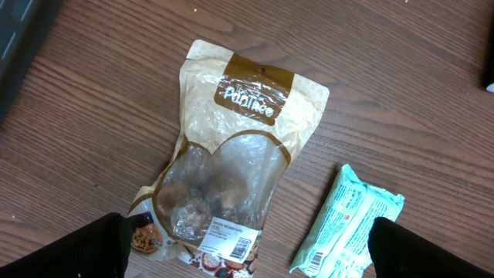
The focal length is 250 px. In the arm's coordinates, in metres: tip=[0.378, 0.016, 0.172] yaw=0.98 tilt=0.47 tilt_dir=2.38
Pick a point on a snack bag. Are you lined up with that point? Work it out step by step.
Snack bag: pixel (231, 154)
Spot straight below the gripper: (233, 175)
Offset right in the picture ≈ -0.002 m
Offset up in the picture ≈ 0.021 m
Picture right, in the arm's axes = (cos(yaw), sin(yaw)) = (cos(0.98), sin(0.98)) = (0.557, 0.830)
Picture up, in the arm's axes = (-sin(yaw), cos(yaw)) = (-0.830, 0.557)
Move = offset right × picture right + offset up × picture up = -0.002 × (0.557, 0.830) + 0.021 × (-0.830, 0.557) = (-0.019, 0.010) m
Target = tip + move = (0.378, 0.016) + (-0.019, 0.010) = (0.359, 0.026) m
Length of the move = √((-0.019)² + 0.010²) = 0.021 m
Lined up (within 0.02 m)? 0.021 ≥ 0.02, so no
